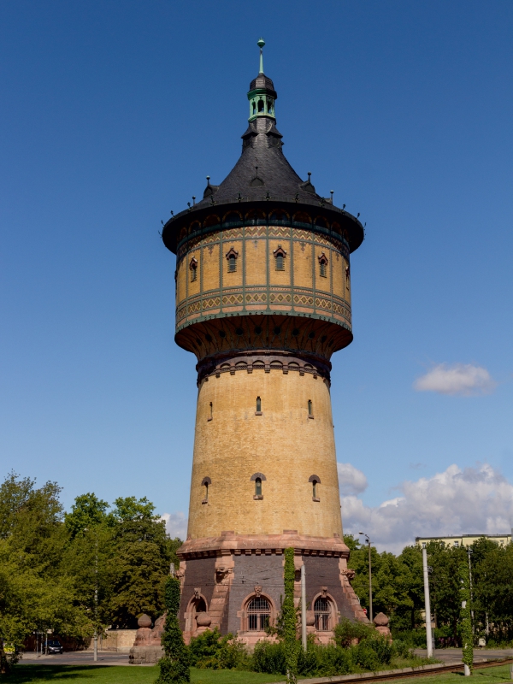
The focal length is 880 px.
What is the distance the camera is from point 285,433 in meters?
38.7

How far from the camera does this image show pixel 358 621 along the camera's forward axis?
38.0 metres

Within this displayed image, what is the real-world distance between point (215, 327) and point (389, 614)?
39973 mm

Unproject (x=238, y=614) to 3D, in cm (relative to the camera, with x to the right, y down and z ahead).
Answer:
(-75, 1114, 3606)

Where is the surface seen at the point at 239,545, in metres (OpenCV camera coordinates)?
(-0.70, 8.55, 36.94)

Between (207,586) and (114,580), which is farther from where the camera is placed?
(114,580)

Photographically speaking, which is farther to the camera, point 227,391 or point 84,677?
point 227,391

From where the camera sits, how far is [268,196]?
130ft

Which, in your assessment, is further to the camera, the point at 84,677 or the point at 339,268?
the point at 339,268

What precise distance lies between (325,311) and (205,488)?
957cm

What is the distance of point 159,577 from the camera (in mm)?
61344

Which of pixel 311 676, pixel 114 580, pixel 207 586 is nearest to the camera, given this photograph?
pixel 311 676

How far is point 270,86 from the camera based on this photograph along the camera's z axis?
46.2 meters

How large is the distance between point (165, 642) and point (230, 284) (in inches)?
662

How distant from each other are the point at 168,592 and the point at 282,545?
9.16 metres

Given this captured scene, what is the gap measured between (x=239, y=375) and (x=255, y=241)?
240 inches

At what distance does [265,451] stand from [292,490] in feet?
6.66

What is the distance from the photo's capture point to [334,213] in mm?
41031

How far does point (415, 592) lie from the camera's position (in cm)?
7019

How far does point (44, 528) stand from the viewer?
42.3 m

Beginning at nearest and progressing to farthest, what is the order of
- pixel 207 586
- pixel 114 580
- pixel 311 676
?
1. pixel 311 676
2. pixel 207 586
3. pixel 114 580

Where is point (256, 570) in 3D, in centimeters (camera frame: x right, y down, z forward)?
(2, 955, 3678)

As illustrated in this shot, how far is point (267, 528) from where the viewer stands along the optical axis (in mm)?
37469
